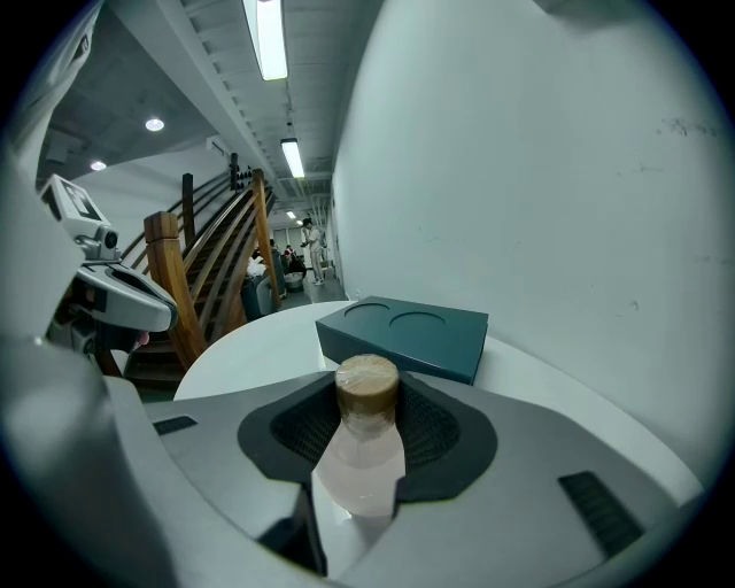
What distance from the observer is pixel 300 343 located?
0.349 meters

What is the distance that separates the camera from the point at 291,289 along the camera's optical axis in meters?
3.903

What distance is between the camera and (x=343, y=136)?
1.461 metres

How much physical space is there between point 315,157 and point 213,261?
9.392 feet

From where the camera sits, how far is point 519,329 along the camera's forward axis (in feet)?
0.782

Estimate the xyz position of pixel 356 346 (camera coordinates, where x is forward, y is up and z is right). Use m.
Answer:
(0.234, -0.075, -0.016)

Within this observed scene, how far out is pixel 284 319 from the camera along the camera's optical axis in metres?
0.471

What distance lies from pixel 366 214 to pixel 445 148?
2.695ft

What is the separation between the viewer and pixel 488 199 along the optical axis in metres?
0.258

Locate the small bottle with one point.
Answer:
(365, 449)

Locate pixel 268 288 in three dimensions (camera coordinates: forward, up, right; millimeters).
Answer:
(2542, 49, -1588)

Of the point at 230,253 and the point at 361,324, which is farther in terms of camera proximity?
the point at 230,253

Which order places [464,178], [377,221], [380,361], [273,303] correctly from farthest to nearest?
1. [273,303]
2. [377,221]
3. [464,178]
4. [380,361]

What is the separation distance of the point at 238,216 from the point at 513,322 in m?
2.597

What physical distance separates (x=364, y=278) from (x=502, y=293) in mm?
1192

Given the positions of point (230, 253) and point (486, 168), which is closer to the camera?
point (486, 168)

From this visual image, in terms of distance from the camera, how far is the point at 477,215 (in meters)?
0.295

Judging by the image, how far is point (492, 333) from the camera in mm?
299
